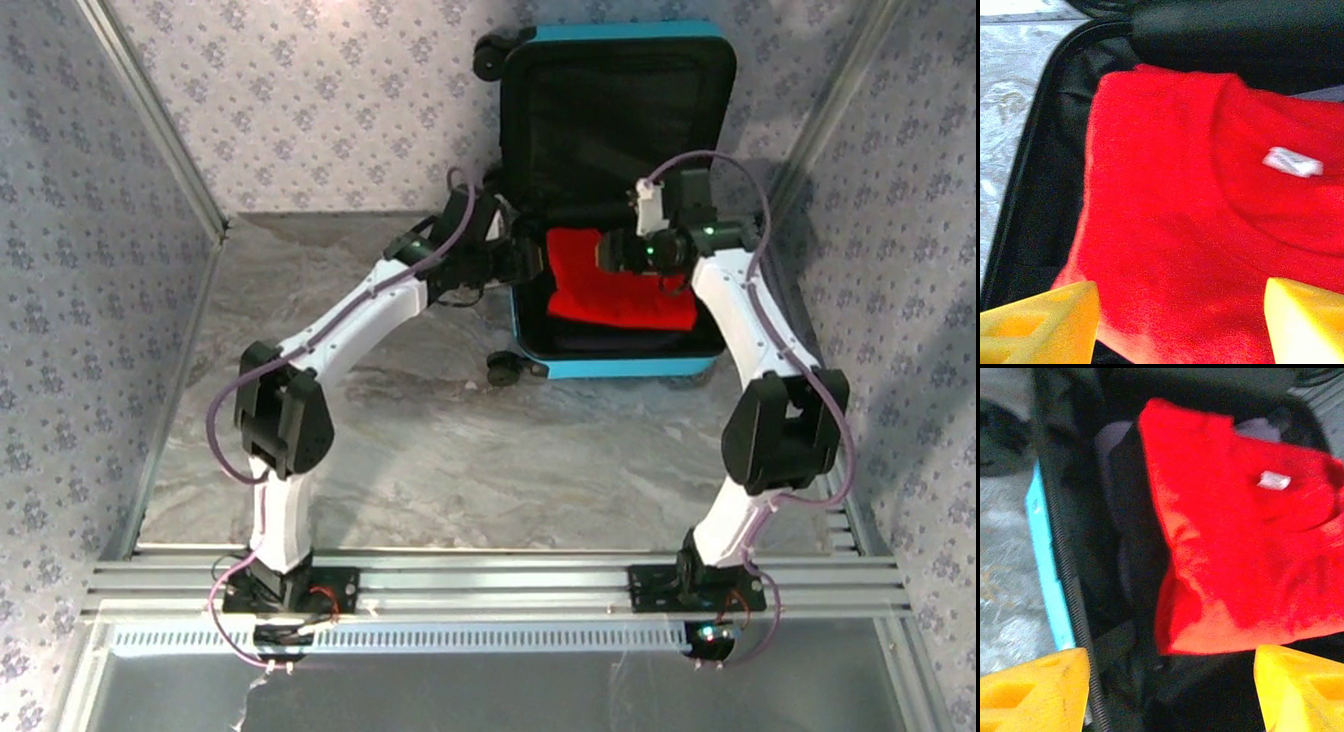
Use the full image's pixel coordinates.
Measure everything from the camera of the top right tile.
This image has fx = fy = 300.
**Question:** Do you know how far the fingertips are from the red T-shirt at (1185, 220)?
**Answer:** about 3.5 inches

